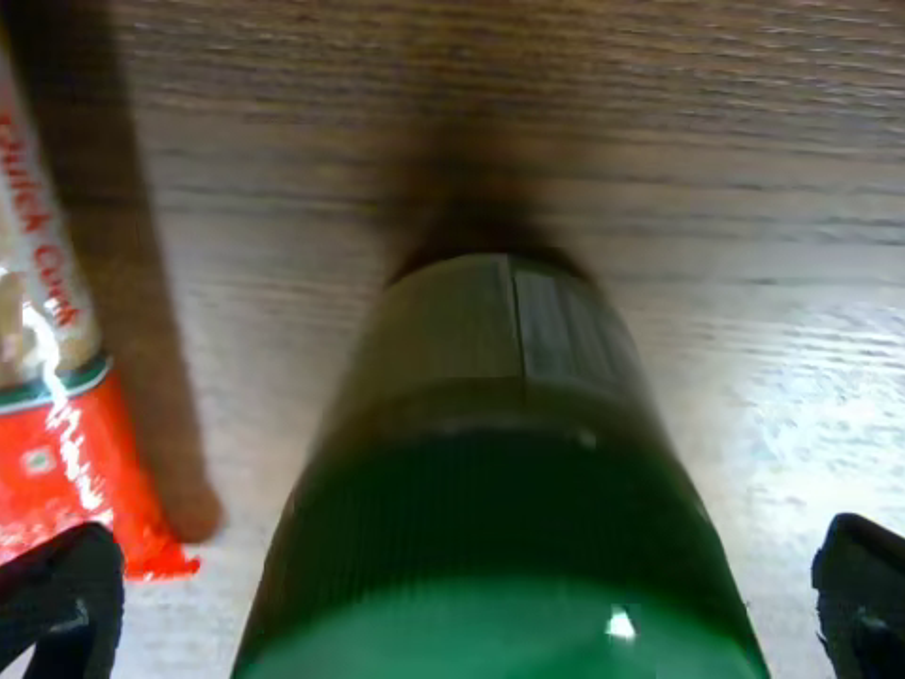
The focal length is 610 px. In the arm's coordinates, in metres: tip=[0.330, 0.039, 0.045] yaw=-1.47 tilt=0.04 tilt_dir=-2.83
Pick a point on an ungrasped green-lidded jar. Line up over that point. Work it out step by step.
Ungrasped green-lidded jar: at (506, 455)
Spot straight below the gripper: (501, 372)
Offset right in the picture ≈ 0.001 m
Offset up in the picture ≈ 0.031 m, ignoring height (the point only appears below the landing spot because of the viewpoint)
Picture right, in the arm's axes = (cos(yaw), sin(yaw)) = (cos(-1.47), sin(-1.47)) = (0.101, -0.995)
Picture up, in the arm's axes = (-sin(yaw), cos(yaw)) = (0.995, 0.101)
Move = offset right × picture right + offset up × picture up = 0.001 × (0.101, -0.995) + 0.031 × (0.995, 0.101) = (0.031, 0.002) m
Goal = tip + move = (0.330, 0.039) + (0.031, 0.002) = (0.361, 0.041) m
Distance to move = √(0.031² + 0.002²) = 0.031 m
Lined up to begin with (within 0.02 m)? 0.031 ≥ 0.02, so no
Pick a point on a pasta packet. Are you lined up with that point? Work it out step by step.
Pasta packet: at (14, 378)
Spot straight below the gripper: (501, 372)
Offset right in the picture ≈ -0.091 m
Offset up in the picture ≈ 0.014 m
Picture right, in the arm's axes = (cos(yaw), sin(yaw)) = (cos(-1.47), sin(-1.47)) = (0.101, -0.995)
Picture up, in the arm's axes = (-sin(yaw), cos(yaw)) = (0.995, 0.101)
Move = offset right × picture right + offset up × picture up = -0.091 × (0.101, -0.995) + 0.014 × (0.995, 0.101) = (0.005, 0.092) m
Goal = tip + move = (0.330, 0.039) + (0.005, 0.092) = (0.335, 0.131) m
Distance to move = √(0.005² + 0.092²) = 0.092 m
Lined up (within 0.02 m)? 0.092 ≥ 0.02, so no
